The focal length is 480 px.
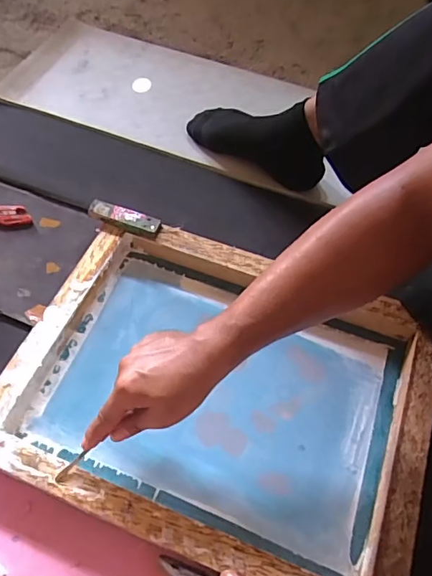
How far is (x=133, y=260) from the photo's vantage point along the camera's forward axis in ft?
2.224

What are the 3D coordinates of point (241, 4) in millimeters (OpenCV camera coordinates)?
(53, -590, 1001)

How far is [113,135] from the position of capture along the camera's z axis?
81.2 cm

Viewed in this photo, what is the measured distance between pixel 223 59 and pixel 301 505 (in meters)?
0.816

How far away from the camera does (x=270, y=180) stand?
77.2 cm

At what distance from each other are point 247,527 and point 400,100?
0.480 meters

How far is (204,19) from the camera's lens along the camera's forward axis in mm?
992

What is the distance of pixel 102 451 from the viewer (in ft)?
1.746

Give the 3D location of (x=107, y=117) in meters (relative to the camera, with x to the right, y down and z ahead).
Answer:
(-0.192, -0.300, 0.830)

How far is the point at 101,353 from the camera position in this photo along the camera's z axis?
59.1cm

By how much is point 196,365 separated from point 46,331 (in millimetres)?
229

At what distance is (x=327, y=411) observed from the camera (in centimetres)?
57.8

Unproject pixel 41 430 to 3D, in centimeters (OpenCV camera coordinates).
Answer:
(-20.5, 16.6, 54.4)

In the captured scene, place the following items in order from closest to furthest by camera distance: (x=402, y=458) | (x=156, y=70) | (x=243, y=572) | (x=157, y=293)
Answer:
(x=243, y=572) → (x=402, y=458) → (x=157, y=293) → (x=156, y=70)

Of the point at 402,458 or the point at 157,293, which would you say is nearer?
the point at 402,458

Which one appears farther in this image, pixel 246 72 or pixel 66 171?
pixel 246 72

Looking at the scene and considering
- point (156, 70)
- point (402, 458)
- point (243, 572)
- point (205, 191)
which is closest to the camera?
point (243, 572)

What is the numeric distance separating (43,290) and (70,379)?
0.141 metres

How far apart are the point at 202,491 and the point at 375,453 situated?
0.203 meters

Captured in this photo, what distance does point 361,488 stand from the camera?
21.04 inches

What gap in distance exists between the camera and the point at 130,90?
0.878m

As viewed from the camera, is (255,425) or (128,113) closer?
(255,425)

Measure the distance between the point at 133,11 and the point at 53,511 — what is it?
3.236 ft
